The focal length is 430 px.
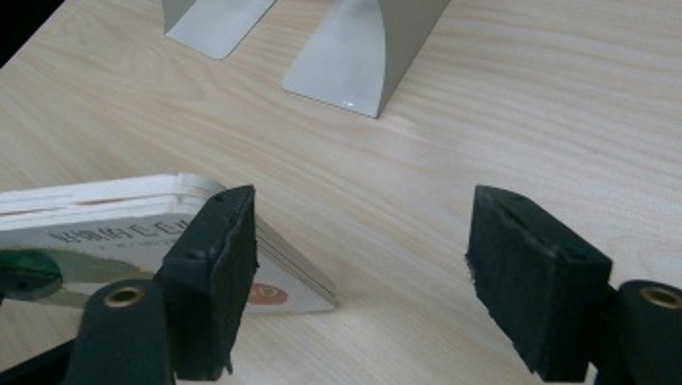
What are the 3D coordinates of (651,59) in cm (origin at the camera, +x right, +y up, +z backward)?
(16.3, 7.0, -22.7)

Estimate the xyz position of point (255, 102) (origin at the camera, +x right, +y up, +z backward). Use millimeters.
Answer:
(-62, 65, -303)

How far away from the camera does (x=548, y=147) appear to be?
0.223 meters

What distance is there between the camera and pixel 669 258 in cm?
18.6

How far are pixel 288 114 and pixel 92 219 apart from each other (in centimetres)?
18.0

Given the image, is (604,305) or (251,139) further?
(251,139)

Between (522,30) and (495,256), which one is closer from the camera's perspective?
(495,256)

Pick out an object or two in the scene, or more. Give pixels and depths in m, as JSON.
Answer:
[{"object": "book", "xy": [59, 233], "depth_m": 0.132}]

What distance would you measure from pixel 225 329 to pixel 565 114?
217mm

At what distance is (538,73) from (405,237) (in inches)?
4.80

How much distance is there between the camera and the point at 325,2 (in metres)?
0.327

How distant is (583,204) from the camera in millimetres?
206

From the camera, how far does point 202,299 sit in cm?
7.0

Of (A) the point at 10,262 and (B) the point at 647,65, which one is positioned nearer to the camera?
(A) the point at 10,262

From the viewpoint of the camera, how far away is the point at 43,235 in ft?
0.435

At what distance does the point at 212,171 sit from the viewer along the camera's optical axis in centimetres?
28.8

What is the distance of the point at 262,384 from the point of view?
0.216m

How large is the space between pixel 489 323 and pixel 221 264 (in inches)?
6.23
